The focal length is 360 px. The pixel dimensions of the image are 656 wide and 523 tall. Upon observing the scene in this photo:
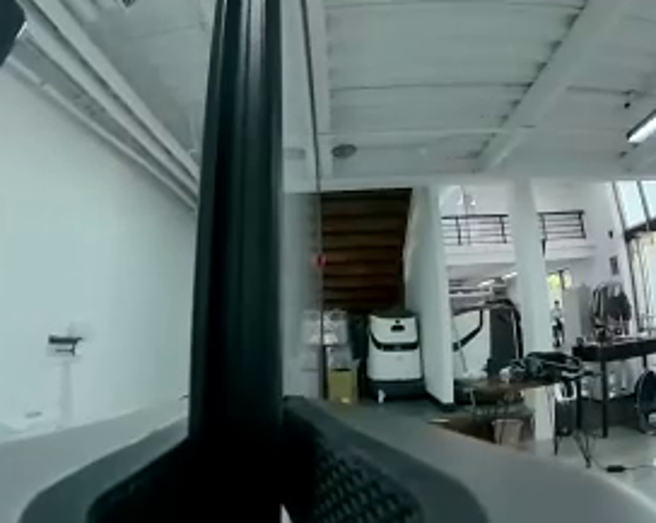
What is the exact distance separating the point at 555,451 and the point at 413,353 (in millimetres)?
1722

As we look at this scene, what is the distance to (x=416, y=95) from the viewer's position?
95.22 inches

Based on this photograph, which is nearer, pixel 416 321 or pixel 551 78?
pixel 551 78

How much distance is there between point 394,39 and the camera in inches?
73.30

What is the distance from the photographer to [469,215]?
5172 mm

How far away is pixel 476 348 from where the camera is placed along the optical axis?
136.50 inches

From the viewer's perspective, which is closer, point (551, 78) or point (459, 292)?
point (551, 78)

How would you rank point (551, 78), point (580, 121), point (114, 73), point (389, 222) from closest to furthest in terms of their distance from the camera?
point (114, 73), point (551, 78), point (580, 121), point (389, 222)

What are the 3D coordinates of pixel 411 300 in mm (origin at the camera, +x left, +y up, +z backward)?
(-982, -458, -4332)

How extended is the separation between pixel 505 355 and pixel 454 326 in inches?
23.28

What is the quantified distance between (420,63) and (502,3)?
0.618 meters

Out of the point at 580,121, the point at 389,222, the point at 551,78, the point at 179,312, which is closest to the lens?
the point at 551,78

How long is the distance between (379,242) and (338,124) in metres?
1.896

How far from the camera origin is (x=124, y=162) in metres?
2.455

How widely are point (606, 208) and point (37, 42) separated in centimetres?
802.1

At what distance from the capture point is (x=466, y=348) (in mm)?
3460

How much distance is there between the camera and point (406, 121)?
2776mm

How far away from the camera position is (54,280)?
1.713 metres

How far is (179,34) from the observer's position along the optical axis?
1658 mm

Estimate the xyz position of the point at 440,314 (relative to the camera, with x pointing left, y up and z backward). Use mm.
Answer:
(-1053, -501, -3425)

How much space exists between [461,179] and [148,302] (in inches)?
118.61

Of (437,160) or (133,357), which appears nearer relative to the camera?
(133,357)

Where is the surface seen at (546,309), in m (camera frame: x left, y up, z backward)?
(-1.963, -0.451, -3.130)
